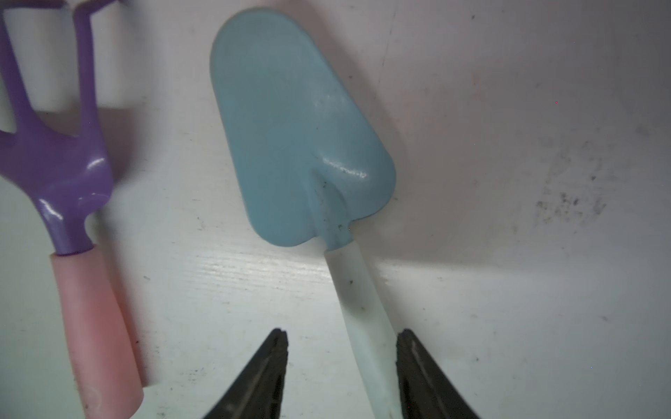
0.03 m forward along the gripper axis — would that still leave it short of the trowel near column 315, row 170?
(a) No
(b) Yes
b
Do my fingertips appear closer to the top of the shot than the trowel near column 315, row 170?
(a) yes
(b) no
b
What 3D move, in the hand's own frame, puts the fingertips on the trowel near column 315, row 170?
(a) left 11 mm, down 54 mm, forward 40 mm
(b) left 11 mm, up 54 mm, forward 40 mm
b
